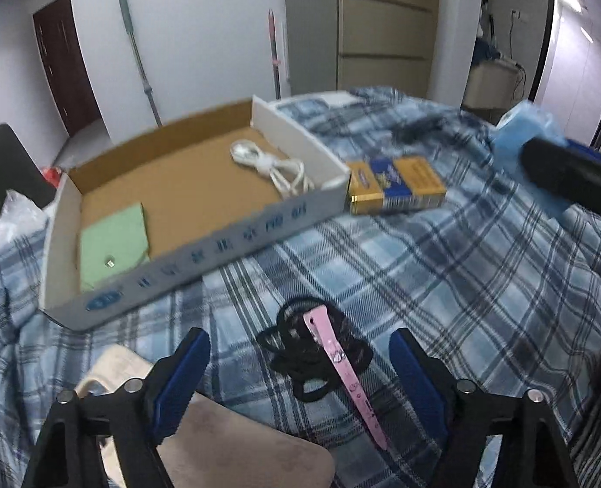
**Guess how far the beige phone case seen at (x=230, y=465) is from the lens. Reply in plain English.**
The beige phone case seen at (x=230, y=465) is at a depth of 3.4 inches.

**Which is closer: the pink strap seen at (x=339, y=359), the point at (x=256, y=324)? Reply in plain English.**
Between the pink strap seen at (x=339, y=359) and the point at (x=256, y=324), the one closer to the camera is the pink strap seen at (x=339, y=359).

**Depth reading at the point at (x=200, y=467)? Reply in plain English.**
From the look of it, the point at (x=200, y=467) is 3.2 inches from the camera.

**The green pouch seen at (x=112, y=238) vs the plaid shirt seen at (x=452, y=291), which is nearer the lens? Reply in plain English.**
Comparing the green pouch seen at (x=112, y=238) and the plaid shirt seen at (x=452, y=291), the smaller distance from the camera belongs to the plaid shirt.

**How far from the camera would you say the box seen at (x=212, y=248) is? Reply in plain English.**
The box seen at (x=212, y=248) appears at a camera distance of 6.4 inches.

